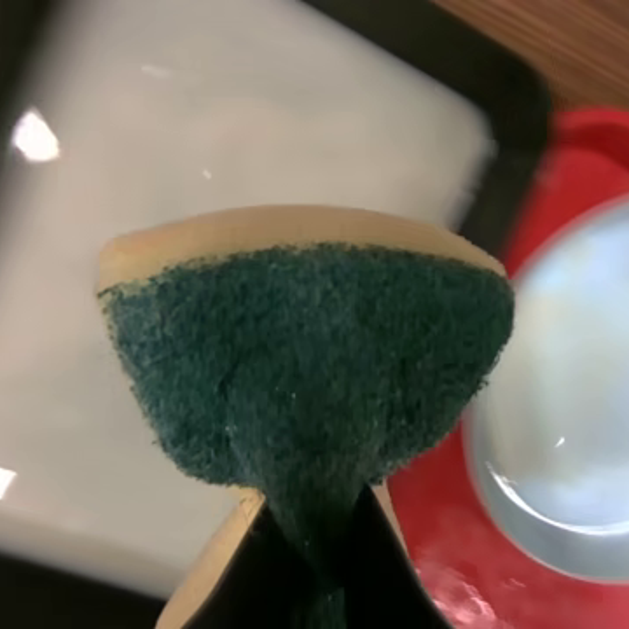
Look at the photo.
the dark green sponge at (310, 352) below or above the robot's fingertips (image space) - above
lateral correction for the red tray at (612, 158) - right
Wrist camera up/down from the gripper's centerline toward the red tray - up
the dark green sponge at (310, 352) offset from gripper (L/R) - left 0.1 cm
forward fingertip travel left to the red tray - 18.0 cm
